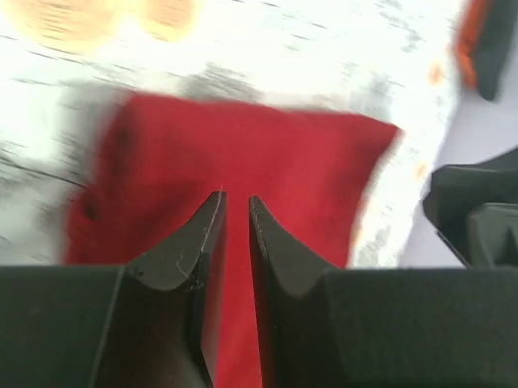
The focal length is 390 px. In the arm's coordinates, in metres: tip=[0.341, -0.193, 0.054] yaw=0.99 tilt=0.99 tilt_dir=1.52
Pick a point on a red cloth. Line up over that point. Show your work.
Red cloth: pixel (171, 150)
Going straight down, the gripper lands at: (181, 180)
Error right in the picture ~ -0.003 m
Error up in the picture ~ 0.016 m
Picture right, in the arm's axes = (cos(yaw), sin(yaw)) = (cos(0.99), sin(0.99)) = (0.549, 0.836)
Picture up, in the arm's axes = (-sin(yaw), cos(yaw)) = (-0.836, 0.549)
Move = error right * picture right + error up * picture up = -0.003 * (0.549, 0.836) + 0.016 * (-0.836, 0.549) = (-0.015, 0.006) m
Goal = tip + move = (0.341, -0.193) + (-0.015, 0.006) = (0.326, -0.187) m
Length of the move = sqrt((-0.015)**2 + 0.006**2) = 0.016 m
Already lined up (within 0.02 m)? 0.016 < 0.02, so yes
